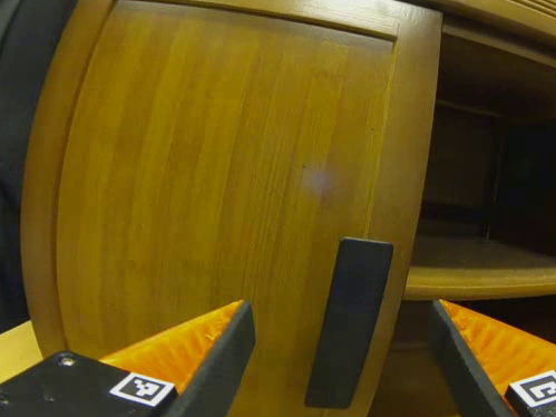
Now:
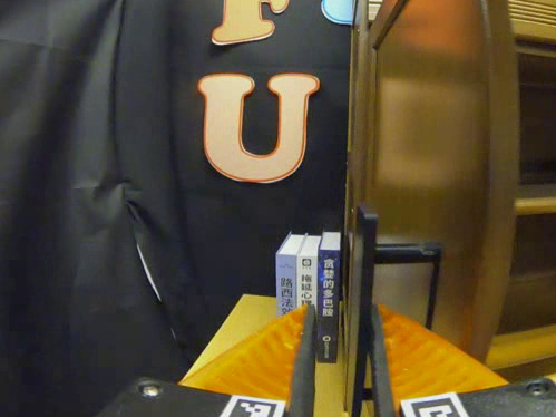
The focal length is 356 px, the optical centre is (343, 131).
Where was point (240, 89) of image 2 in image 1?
hidden
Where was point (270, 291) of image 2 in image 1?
hidden
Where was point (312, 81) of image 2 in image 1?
hidden
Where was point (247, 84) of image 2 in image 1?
hidden
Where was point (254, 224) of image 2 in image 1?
hidden
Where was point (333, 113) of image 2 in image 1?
hidden
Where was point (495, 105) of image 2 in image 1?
moved
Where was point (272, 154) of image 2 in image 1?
hidden
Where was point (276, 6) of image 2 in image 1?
out of view
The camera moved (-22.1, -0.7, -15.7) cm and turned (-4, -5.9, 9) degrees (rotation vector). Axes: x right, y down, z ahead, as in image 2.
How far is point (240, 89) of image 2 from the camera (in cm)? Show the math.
Match in image 1: hidden, so can't triangulate
Estimated depth ~ 87.5 cm
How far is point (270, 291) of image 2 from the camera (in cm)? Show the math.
Match in image 1: hidden, so can't triangulate
Estimated depth ~ 87.4 cm
